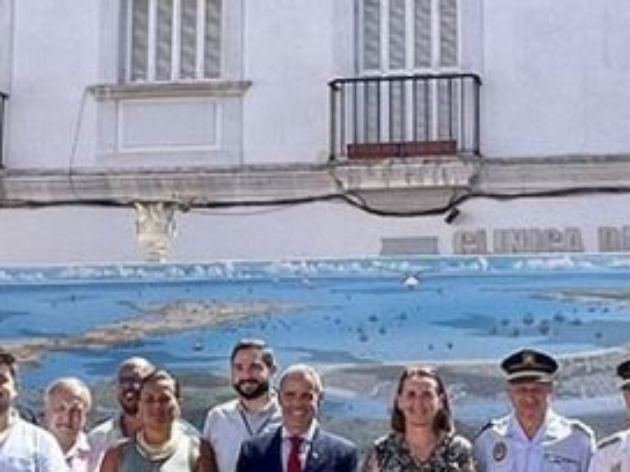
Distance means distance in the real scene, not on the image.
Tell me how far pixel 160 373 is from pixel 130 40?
8322mm

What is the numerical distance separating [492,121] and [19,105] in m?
4.42

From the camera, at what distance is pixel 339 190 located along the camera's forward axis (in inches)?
539

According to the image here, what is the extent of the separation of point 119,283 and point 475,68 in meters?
5.62

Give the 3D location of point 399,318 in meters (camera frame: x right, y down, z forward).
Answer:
(0.47, 0.45, 8.57)

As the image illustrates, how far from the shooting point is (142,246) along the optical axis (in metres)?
14.0

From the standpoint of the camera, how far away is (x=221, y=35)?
1431cm

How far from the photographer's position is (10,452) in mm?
6474

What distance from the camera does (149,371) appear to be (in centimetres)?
682

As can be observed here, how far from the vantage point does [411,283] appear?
28.1ft

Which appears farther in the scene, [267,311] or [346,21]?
[346,21]

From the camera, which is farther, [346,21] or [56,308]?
[346,21]

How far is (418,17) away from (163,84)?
2416 mm

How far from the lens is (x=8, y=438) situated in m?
6.53

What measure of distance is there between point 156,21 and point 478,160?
343 centimetres

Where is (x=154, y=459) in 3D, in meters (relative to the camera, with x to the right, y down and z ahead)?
(-0.68, 0.94, 6.68)

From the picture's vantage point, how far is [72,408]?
283 inches

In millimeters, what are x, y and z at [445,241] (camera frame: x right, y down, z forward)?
(1150, 51, 13521)

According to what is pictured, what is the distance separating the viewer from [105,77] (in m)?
14.4

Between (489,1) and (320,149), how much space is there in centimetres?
202
